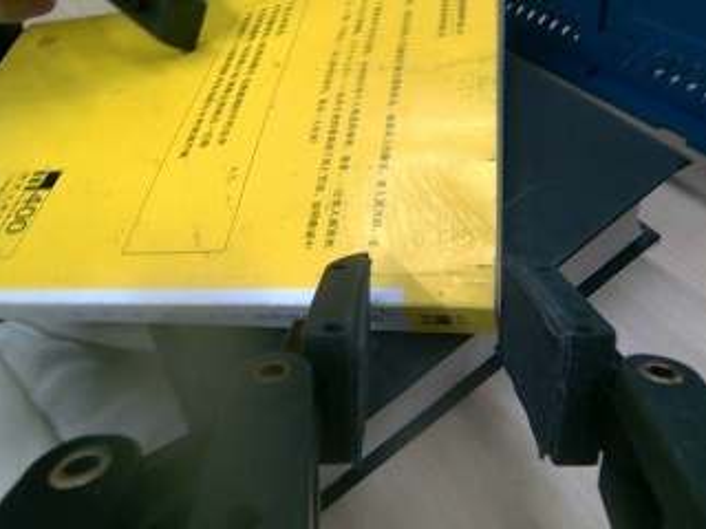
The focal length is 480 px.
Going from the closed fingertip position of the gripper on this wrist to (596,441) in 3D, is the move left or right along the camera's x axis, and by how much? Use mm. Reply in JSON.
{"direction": "right", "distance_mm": 19}

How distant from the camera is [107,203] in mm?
147

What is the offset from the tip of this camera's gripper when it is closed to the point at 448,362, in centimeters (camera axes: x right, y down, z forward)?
(0.6, 1.9, 1.0)

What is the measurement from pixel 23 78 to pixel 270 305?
0.174 metres

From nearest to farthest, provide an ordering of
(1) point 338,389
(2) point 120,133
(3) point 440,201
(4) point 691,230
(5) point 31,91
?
1. (1) point 338,389
2. (3) point 440,201
3. (4) point 691,230
4. (2) point 120,133
5. (5) point 31,91

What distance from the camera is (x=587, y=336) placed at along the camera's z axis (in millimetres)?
65

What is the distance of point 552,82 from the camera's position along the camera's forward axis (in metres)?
0.150

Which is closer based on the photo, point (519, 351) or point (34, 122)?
point (519, 351)

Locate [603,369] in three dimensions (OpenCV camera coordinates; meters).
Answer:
(0.036, 0.015, 0.066)

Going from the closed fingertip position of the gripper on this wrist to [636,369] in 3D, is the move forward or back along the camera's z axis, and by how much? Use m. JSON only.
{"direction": "back", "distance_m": 0.048}

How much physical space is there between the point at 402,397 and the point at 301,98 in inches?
3.71

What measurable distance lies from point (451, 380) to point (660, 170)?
80mm

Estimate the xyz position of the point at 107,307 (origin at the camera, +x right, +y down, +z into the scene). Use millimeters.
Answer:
(-66, 12, 135)

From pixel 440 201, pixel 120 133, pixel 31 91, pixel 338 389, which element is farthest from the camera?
pixel 31 91

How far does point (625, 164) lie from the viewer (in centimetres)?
12.5

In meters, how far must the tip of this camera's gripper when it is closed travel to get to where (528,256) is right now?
0.029

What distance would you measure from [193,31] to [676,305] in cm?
18.9

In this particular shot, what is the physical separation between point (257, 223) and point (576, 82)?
15.0 cm

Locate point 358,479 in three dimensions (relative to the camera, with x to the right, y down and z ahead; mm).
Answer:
(2, 63, 140)

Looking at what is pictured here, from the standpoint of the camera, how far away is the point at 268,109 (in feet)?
0.500

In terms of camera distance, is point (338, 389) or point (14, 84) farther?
point (14, 84)

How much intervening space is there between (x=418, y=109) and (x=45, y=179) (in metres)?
0.126

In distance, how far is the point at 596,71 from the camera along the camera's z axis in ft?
0.611

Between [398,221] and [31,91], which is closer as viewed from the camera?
[398,221]

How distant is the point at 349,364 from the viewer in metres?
0.068

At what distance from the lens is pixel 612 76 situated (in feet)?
0.590

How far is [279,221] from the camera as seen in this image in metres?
0.118
